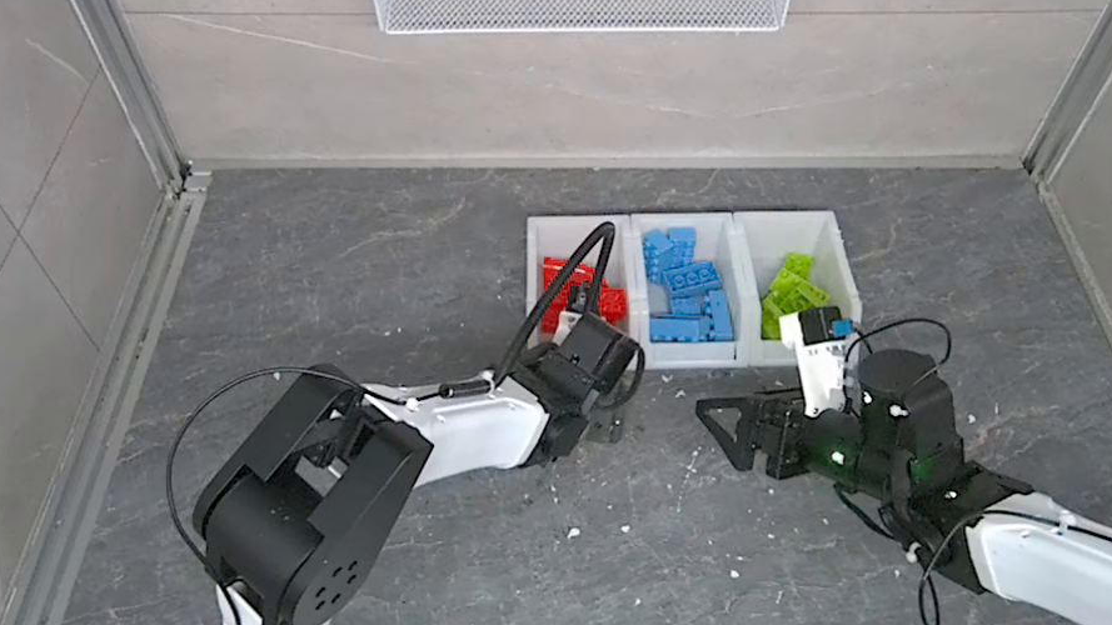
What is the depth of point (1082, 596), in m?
0.55
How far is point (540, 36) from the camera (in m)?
1.12
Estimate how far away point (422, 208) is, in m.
1.19
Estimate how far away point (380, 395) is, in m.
0.57
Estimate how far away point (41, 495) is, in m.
0.98
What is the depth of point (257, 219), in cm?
117.4
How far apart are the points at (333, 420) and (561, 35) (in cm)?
67.4
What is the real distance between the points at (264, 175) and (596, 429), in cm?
61.0
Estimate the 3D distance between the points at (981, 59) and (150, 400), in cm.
107.1
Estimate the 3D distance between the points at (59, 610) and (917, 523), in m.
0.79
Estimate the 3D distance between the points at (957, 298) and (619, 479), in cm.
47.8
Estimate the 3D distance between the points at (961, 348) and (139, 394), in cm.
93.6
